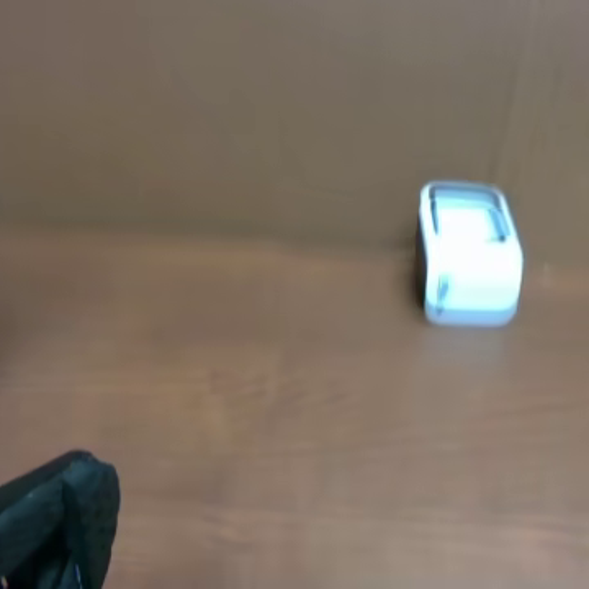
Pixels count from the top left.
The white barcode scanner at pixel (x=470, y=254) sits 406mm from the gripper's fingertips.
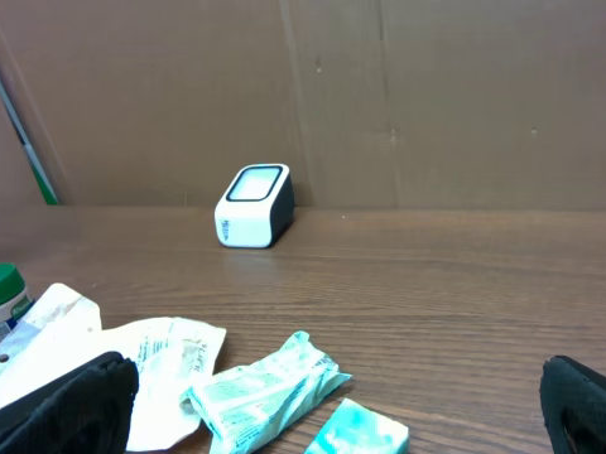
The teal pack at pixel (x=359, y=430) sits 195mm from the gripper's fingertips.
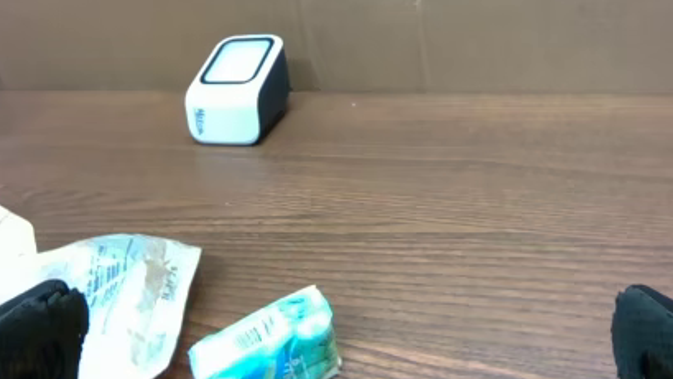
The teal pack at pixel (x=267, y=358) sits 200mm from the gripper's fingertips.
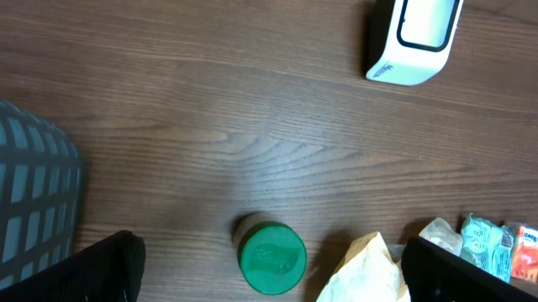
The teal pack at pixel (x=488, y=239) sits 434mm from the gripper's fingertips.
